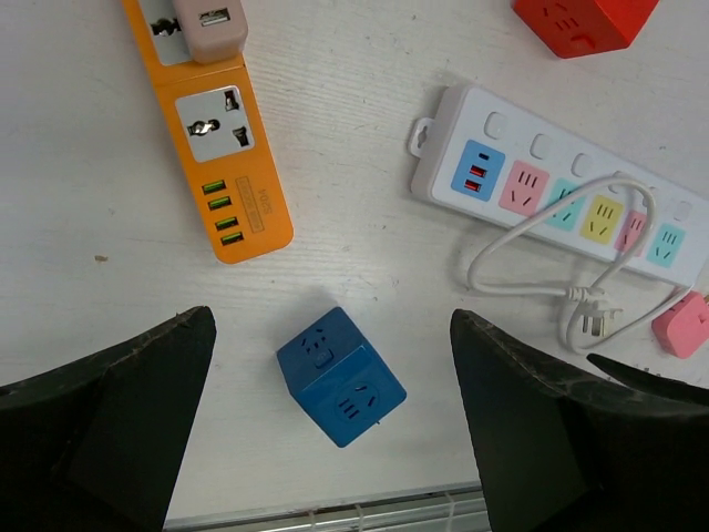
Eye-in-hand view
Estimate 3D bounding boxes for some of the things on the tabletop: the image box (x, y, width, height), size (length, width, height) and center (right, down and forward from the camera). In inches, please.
blue cube power socket: [277, 307, 130, 141], [2.4, 2.3, 2.4], [-0.5, 2.9, 12.0] in

